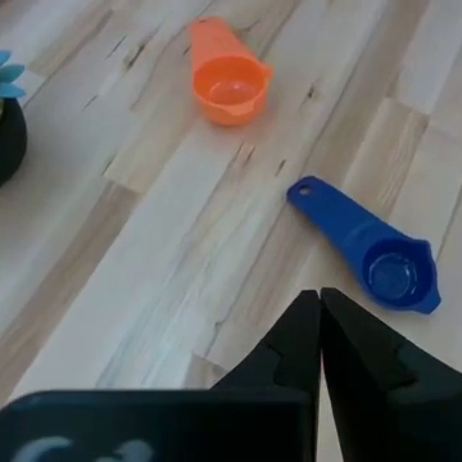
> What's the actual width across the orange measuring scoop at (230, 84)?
58 mm
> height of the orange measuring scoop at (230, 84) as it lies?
29 mm
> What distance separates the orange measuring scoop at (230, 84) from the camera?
346 mm
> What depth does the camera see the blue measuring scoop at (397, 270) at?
299 mm
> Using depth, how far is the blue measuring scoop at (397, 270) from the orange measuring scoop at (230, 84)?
202 mm
